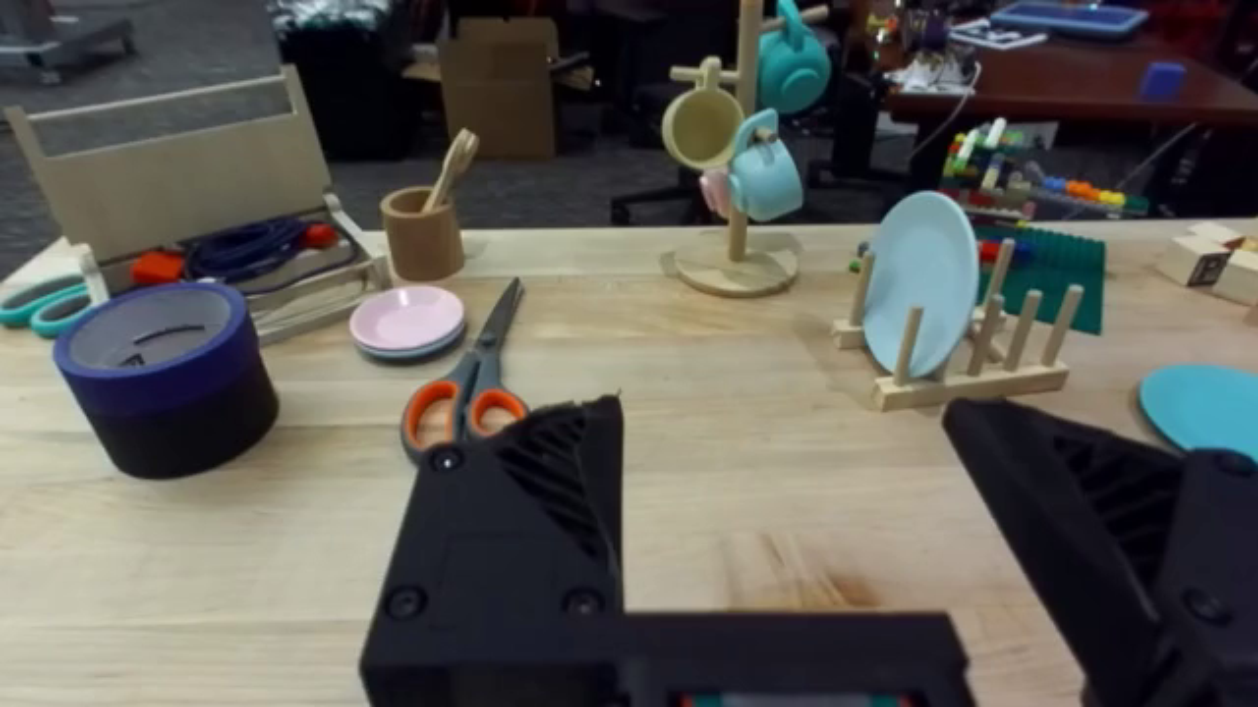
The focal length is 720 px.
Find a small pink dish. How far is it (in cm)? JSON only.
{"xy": [407, 317], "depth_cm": 52.1}
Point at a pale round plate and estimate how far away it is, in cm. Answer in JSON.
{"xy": [924, 246], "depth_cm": 44.4}
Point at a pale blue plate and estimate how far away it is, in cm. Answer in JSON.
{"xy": [1200, 399], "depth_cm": 44.8}
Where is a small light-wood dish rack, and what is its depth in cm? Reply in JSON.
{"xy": [1015, 380], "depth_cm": 45.2}
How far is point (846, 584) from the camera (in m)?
0.346
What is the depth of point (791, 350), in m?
0.502
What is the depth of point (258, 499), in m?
0.392
